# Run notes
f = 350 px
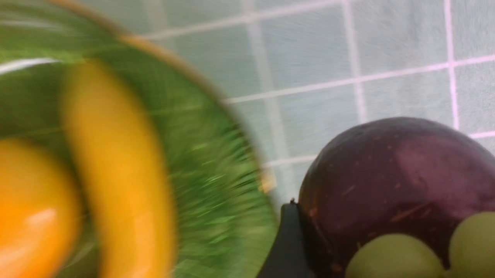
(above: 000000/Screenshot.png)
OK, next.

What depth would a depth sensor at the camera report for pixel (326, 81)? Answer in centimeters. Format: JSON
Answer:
{"value_cm": 18.1}
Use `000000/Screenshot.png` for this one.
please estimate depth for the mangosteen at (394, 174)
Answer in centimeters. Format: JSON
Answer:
{"value_cm": 9.0}
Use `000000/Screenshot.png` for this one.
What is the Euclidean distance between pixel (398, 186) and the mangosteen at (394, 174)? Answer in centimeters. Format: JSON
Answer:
{"value_cm": 0.3}
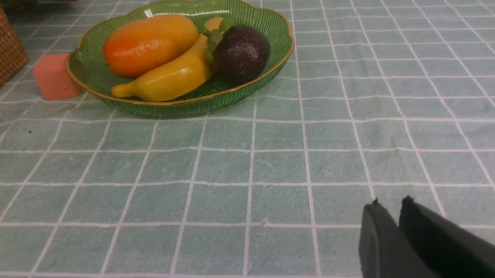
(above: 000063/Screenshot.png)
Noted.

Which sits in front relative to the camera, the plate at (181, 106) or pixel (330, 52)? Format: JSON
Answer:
{"value": "plate at (181, 106)"}
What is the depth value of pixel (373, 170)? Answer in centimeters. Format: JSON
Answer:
{"value_cm": 29.3}
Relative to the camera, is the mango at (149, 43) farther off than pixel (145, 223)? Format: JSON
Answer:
{"value": true}
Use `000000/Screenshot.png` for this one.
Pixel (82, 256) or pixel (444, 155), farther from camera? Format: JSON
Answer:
{"value": "pixel (82, 256)"}
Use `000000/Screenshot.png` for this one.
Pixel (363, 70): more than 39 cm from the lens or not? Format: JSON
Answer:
{"value": false}
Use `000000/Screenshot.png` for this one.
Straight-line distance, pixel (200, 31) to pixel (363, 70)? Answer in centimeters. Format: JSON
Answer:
{"value_cm": 8.5}
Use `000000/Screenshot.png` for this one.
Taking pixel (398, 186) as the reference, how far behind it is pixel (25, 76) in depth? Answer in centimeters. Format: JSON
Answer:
{"value_cm": 7.3}
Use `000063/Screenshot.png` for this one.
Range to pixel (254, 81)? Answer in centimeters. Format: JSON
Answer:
{"value_cm": 33.4}
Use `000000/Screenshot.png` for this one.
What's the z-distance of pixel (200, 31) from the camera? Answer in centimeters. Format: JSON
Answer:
{"value_cm": 17.7}
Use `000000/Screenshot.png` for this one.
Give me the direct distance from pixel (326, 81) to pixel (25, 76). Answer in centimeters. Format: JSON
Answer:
{"value_cm": 14.3}
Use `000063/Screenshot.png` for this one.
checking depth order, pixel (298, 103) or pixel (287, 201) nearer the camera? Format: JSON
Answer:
{"value": "pixel (287, 201)"}
